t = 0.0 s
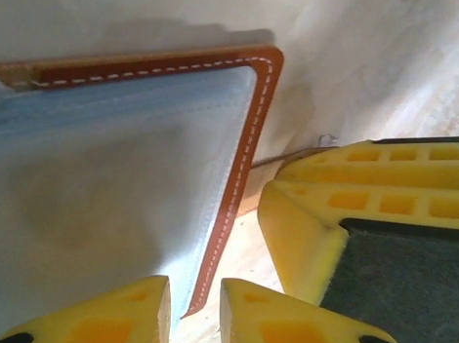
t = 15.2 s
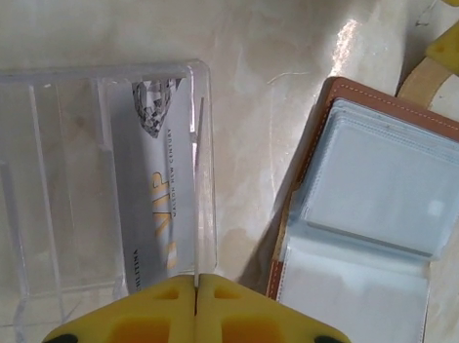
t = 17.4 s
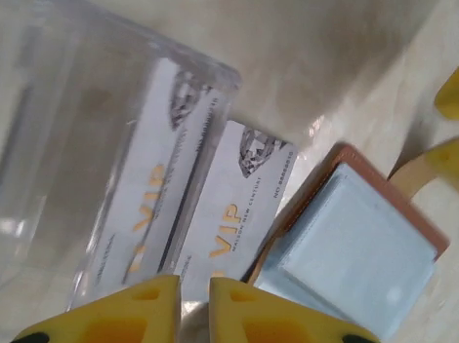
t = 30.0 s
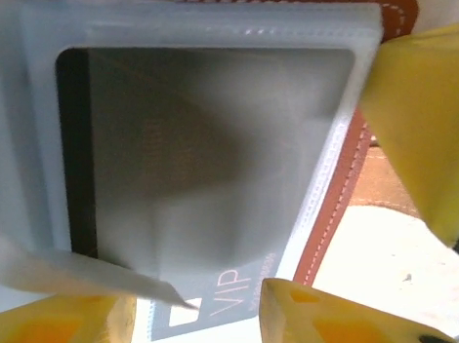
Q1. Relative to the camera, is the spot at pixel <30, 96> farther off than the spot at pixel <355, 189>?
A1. no

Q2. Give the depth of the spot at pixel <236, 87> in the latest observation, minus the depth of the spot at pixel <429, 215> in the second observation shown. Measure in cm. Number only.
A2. -14.9

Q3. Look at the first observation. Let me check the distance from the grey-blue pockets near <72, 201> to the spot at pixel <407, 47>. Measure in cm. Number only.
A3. 13.5

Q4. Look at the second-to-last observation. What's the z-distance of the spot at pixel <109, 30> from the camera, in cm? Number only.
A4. 15.4

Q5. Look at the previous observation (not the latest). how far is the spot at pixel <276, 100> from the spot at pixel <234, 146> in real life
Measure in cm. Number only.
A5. 3.7

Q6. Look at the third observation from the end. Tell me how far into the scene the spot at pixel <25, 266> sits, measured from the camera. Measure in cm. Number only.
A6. 17.5

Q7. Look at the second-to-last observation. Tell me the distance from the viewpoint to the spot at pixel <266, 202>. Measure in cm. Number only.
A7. 19.9

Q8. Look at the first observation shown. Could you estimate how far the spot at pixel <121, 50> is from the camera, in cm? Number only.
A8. 6.6

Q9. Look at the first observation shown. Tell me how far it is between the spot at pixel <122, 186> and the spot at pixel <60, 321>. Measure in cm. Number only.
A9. 2.7

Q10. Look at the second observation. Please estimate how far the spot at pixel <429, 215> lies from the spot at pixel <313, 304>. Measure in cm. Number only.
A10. 8.0

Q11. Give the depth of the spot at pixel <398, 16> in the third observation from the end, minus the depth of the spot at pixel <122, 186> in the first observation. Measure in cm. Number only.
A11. 12.8

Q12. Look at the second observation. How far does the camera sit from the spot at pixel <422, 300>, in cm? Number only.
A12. 23.3

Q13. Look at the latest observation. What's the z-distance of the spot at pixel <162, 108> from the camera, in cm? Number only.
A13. 6.7

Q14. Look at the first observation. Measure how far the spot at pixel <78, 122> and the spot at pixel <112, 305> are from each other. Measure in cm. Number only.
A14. 3.7

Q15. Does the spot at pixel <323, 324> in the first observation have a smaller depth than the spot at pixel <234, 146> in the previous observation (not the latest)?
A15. yes

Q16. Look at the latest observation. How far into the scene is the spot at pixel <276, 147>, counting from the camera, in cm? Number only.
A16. 8.9

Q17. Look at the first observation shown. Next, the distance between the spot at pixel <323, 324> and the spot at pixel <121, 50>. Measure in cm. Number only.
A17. 6.1

